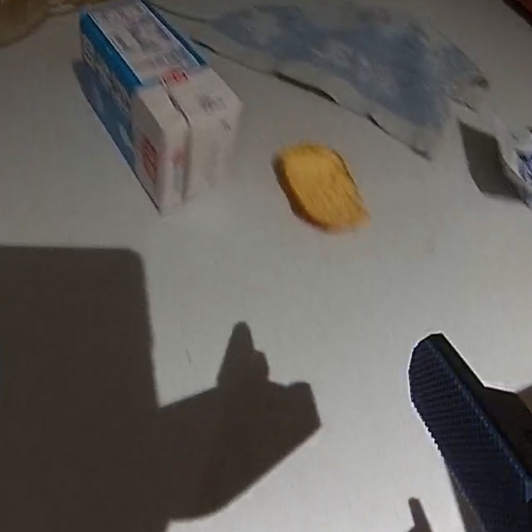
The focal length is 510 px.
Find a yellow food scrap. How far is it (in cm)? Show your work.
Location: (321, 186)
Edges: (298, 143), (341, 232)
Span in pixels = √((341 - 298)² + (232 - 143)²) = 99 px
Real span ≈ 5.6 cm
Distance = focal length × real span / span in pixels = 510 × 5.6 / 99 = 28.8 cm
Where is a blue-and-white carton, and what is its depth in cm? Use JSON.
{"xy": [158, 107], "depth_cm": 22.6}
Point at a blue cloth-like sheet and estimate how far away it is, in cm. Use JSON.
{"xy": [344, 71], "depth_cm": 33.1}
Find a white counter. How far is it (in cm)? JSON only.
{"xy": [45, 318], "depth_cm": 23.2}
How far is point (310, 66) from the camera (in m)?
0.332
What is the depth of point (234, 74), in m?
0.339
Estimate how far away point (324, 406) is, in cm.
21.3
